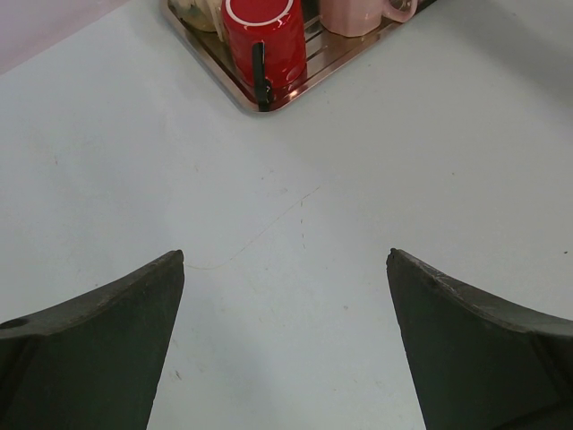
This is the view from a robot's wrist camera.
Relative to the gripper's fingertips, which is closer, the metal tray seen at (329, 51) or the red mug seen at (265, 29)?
the red mug
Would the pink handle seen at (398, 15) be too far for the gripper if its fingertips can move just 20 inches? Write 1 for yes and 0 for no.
0
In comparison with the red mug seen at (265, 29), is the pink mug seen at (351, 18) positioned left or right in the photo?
right
